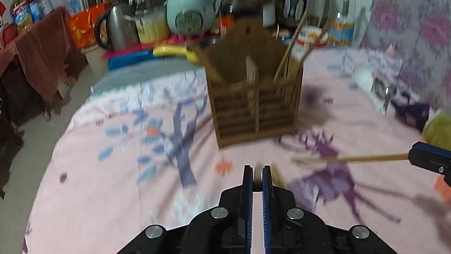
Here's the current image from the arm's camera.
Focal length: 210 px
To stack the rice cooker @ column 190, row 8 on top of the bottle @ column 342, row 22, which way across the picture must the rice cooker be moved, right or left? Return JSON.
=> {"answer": "right"}
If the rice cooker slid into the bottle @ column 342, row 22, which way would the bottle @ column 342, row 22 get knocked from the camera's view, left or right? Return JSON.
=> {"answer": "right"}
